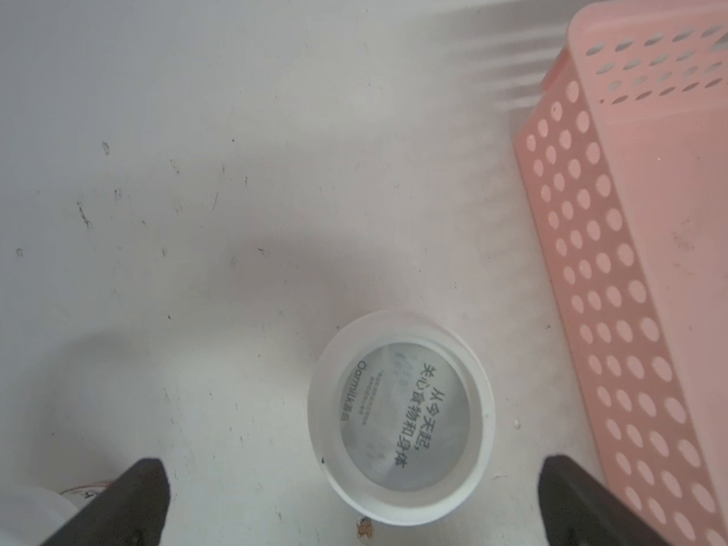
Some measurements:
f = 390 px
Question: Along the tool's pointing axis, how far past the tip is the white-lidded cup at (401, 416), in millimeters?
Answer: 44 millimeters

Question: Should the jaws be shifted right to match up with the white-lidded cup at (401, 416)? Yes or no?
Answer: yes

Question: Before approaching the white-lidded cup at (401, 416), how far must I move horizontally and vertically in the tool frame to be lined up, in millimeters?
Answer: right 27 millimeters; down 36 millimeters

